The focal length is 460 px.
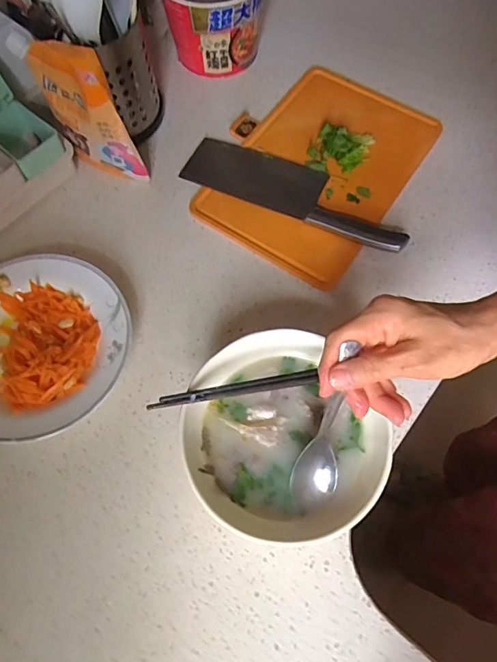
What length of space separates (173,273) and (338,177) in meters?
0.234

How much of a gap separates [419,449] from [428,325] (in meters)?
0.912

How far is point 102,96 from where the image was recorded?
0.454 metres

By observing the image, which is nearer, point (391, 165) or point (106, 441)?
point (106, 441)

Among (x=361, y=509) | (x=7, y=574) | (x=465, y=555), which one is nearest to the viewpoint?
(x=361, y=509)

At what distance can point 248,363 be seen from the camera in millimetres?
426

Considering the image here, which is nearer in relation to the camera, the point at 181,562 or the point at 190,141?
the point at 181,562

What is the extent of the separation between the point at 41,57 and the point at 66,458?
15.53 inches

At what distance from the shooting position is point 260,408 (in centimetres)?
41.7

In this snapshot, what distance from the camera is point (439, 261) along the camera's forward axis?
1.722ft

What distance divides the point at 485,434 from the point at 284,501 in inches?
19.93

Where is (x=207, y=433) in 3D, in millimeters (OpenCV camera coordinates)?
(-36, 91, 411)

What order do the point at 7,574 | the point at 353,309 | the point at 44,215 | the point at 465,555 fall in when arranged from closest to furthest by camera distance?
the point at 7,574, the point at 353,309, the point at 44,215, the point at 465,555

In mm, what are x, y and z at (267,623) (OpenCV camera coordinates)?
(16, 250, 394)

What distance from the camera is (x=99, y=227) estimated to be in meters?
0.551

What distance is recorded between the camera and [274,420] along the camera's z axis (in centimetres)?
41.3

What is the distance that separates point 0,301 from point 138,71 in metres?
0.306

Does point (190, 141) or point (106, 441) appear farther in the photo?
point (190, 141)

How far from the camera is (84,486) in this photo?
438 mm

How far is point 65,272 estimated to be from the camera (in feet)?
1.634

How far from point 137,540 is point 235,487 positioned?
0.111 metres

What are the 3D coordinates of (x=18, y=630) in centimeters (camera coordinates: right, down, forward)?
(-19.7, 25.6, 39.4)

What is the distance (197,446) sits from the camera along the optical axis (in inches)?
15.96
